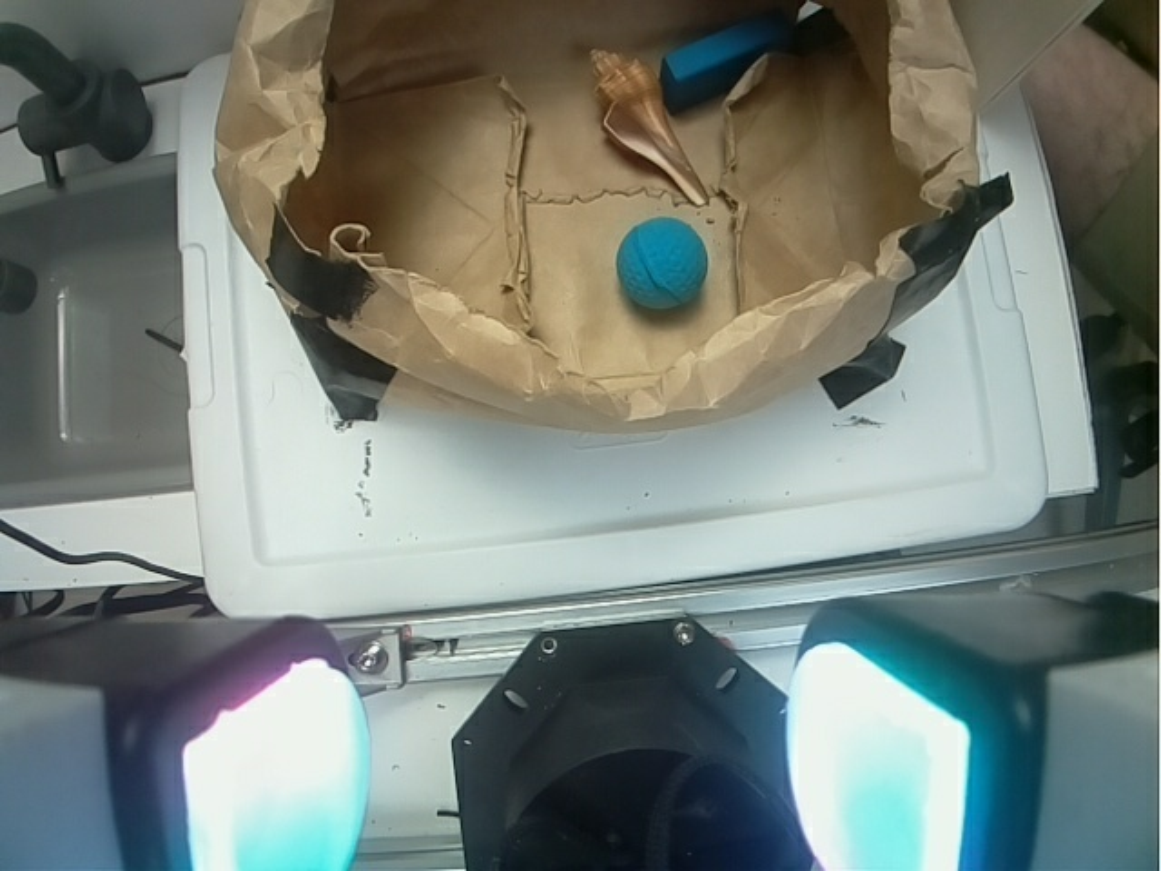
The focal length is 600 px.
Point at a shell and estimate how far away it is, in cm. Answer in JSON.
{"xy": [637, 120], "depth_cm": 27.6}
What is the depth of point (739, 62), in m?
0.27
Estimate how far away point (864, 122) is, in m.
0.27
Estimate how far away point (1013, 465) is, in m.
0.27
